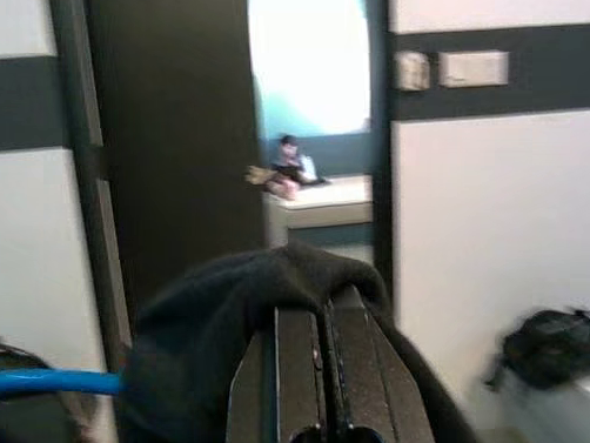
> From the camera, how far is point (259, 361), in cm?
8.3
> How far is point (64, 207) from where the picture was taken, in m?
1.038
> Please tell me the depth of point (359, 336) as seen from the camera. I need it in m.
0.083
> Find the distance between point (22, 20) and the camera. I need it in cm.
95.2
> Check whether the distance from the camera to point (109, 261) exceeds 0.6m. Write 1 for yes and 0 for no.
1
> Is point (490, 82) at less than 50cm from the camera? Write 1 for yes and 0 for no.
0
